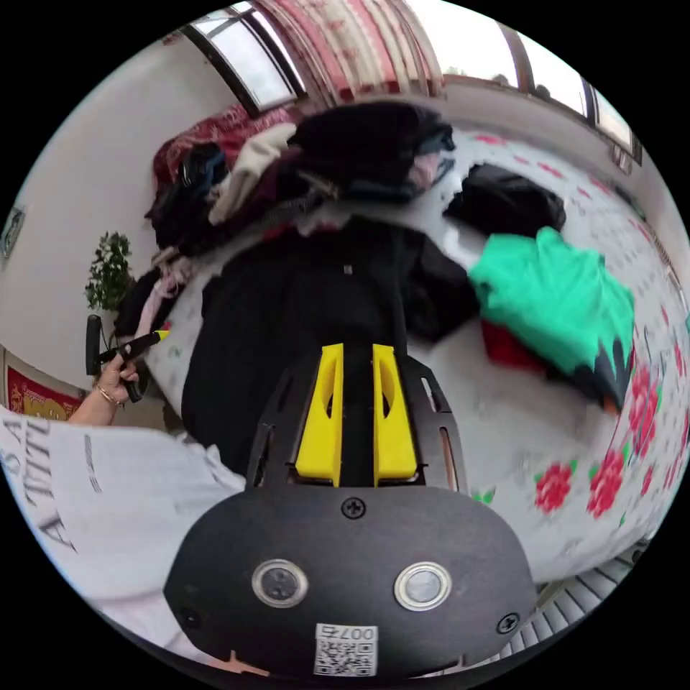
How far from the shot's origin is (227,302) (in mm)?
435

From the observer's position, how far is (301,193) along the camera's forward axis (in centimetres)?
46.6

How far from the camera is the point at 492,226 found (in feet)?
0.95

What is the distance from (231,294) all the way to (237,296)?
0.02 metres

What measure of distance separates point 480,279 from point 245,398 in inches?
15.69

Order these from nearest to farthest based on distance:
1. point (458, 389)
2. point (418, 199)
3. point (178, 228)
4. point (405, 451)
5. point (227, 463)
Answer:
point (405, 451) → point (458, 389) → point (227, 463) → point (418, 199) → point (178, 228)

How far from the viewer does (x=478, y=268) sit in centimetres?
21.7

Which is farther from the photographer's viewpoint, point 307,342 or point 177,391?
point 177,391

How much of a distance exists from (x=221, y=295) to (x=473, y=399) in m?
0.57

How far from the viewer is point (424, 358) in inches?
10.65

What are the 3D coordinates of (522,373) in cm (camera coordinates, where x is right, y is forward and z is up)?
(25.4, 21.6, -2.8)

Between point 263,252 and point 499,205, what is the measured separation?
54.7 cm

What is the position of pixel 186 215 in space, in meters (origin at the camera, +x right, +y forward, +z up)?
(-0.503, 0.443, 0.445)

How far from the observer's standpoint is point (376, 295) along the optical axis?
31.1cm

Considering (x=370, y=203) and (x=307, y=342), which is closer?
(x=307, y=342)

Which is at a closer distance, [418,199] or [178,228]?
[418,199]

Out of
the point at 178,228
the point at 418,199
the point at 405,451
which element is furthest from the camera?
the point at 178,228

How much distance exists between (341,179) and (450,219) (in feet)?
0.82

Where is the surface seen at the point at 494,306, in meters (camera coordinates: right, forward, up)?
(0.173, 0.187, 0.053)

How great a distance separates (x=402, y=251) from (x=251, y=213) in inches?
18.51

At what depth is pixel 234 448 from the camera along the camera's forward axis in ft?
0.99

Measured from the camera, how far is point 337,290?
1.140 feet

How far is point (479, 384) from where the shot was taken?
0.23 meters
